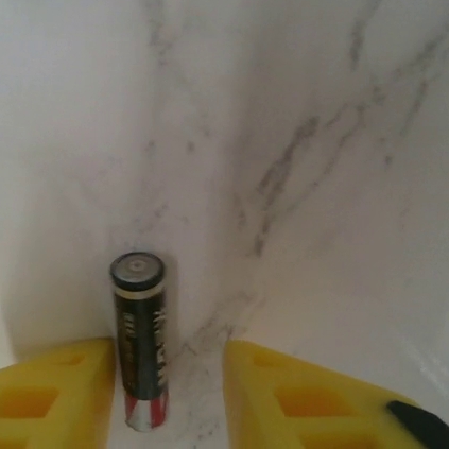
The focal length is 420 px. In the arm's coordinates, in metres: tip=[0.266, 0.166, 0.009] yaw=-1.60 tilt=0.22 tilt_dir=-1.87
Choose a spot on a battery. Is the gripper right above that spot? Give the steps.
Battery: pixel (138, 273)
Going straight down, the gripper lands at: (168, 359)
Error right in the image ≈ -0.006 m
Error up in the image ≈ 0.029 m
Image right, in the arm's axes = (cos(yaw), sin(yaw)) = (cos(-1.60), sin(-1.60)) = (-0.029, -1.000)
Image up, in the arm's axes = (-sin(yaw), cos(yaw)) = (1.000, -0.029)
Move = error right * image right + error up * image up = -0.006 * (-0.029, -1.000) + 0.029 * (1.000, -0.029) = (0.029, 0.005) m
Target = tip + move = (0.266, 0.166) + (0.029, 0.005) = (0.295, 0.171) m
Distance to move = sqrt(0.029^2 + 0.005^2) = 0.029 m
Lined up (within 0.02 m)? 0.029 >= 0.02, so no
